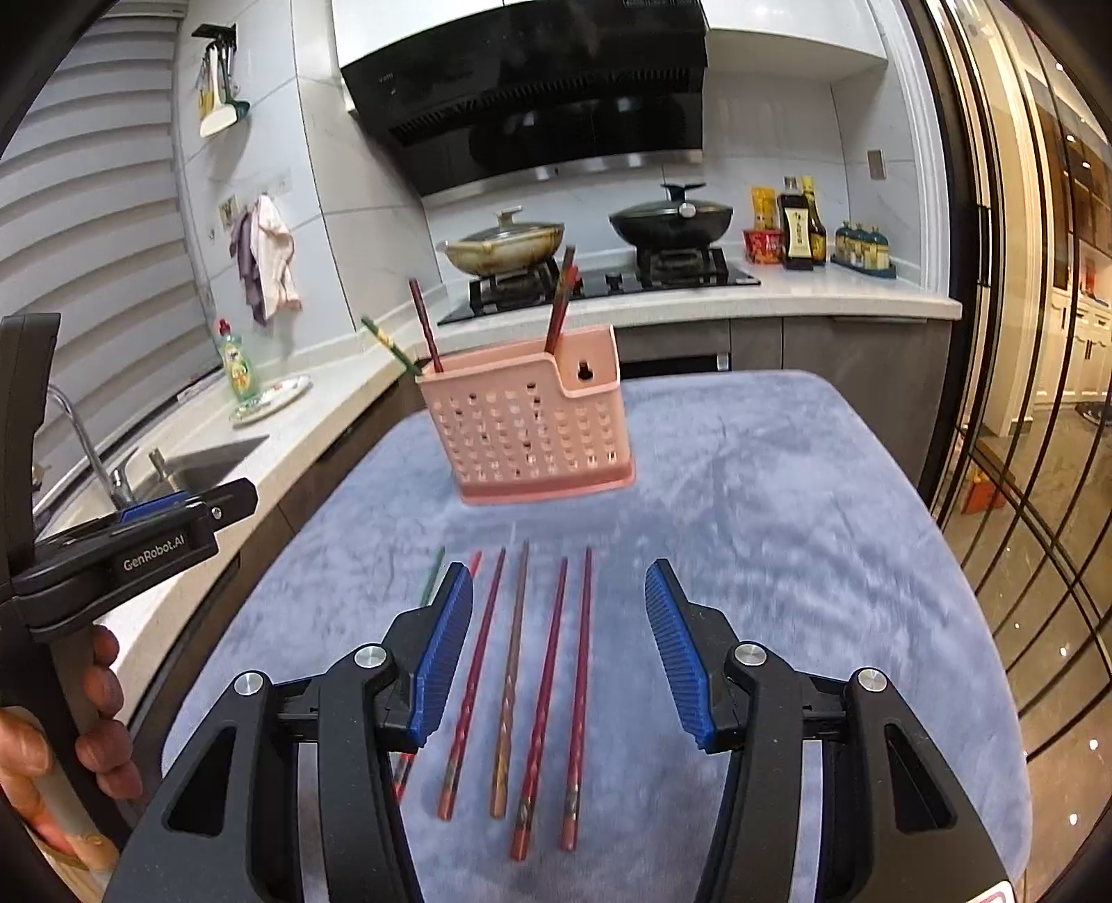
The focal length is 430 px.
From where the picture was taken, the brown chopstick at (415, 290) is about 0.410 metres away.
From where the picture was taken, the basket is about 0.388 metres away.
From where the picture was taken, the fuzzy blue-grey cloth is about 0.334 metres away.
